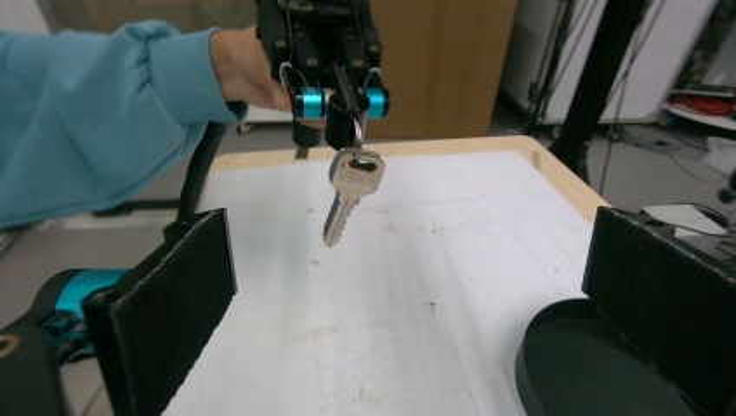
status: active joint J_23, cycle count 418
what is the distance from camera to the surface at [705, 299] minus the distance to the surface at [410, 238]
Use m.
-0.399 metres

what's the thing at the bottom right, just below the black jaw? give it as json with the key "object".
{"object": "round black dish"}

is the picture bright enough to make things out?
yes, it's evenly lit and bright enough to see things clearly, though a bit soft.

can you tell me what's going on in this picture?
a robot gripper with a person's blue-sleeved arm beside it is holding metal keys over a white tabletop, with two black gripper jaws in the foreground and a round black dish at the lower right.

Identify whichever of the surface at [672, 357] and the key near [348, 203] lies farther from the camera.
The key near [348, 203]

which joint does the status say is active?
joint J_23

